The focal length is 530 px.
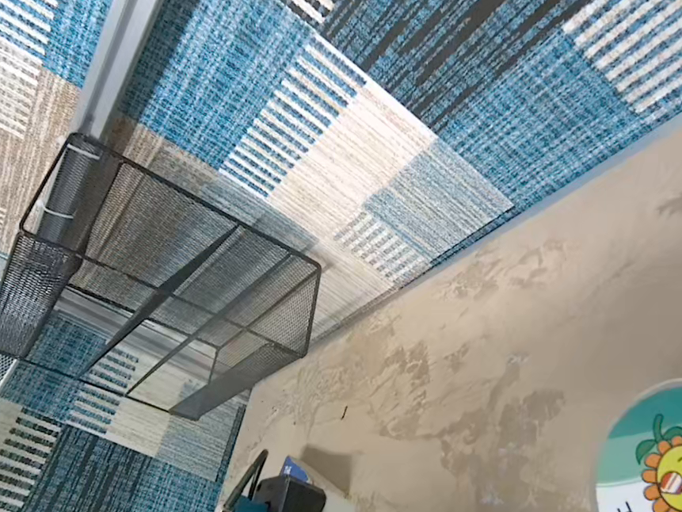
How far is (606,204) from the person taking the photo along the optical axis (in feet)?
1.404

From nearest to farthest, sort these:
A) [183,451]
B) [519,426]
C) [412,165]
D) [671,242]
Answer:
[671,242] < [519,426] < [412,165] < [183,451]

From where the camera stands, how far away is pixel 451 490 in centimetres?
42.6

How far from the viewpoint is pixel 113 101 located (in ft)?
1.719

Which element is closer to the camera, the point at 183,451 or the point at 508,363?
the point at 508,363

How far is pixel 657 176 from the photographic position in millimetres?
399

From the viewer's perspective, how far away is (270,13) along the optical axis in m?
0.469

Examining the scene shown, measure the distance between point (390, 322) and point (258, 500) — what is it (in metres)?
0.380

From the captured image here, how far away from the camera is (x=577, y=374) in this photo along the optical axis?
0.374m

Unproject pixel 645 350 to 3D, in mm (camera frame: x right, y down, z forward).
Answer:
(200, 59, 337)

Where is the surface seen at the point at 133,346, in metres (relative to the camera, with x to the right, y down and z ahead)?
(-0.347, 0.146, 0.924)

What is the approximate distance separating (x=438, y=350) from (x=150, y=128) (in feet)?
1.249

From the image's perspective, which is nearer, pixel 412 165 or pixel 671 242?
pixel 671 242

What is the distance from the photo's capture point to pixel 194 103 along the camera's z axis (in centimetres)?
55.9

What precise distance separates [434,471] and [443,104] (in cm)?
30.8

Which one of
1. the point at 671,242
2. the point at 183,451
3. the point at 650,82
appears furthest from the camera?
the point at 183,451

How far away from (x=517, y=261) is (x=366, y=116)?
7.68 inches

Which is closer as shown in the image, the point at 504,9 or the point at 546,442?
the point at 546,442

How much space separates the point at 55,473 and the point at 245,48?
65.7 centimetres

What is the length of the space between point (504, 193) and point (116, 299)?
1.941 ft

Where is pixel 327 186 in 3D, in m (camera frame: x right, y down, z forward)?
(-0.013, -0.071, 0.606)

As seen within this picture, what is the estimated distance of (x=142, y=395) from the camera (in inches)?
36.12

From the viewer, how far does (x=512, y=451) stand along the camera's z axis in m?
0.392
